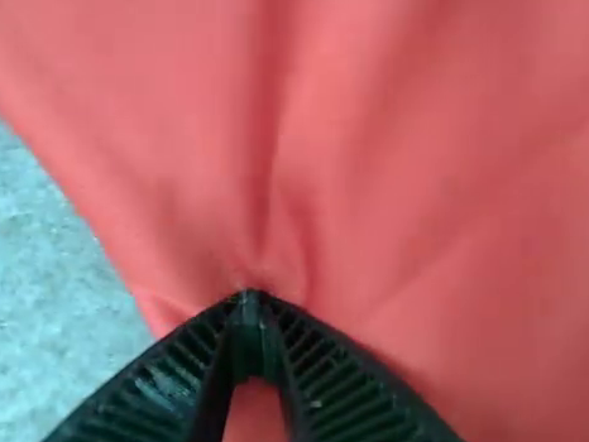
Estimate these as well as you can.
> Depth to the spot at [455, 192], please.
Roughly 12.5 cm from the viewpoint.
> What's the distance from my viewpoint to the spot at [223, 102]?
12.1 cm from the camera.
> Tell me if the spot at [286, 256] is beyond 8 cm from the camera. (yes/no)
yes
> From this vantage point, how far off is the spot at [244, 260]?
About 12.5 cm from the camera.
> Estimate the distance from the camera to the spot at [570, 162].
12.5 cm from the camera.
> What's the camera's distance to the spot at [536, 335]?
Looks like 12.6 cm.
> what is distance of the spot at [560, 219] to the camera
About 12.5 cm.
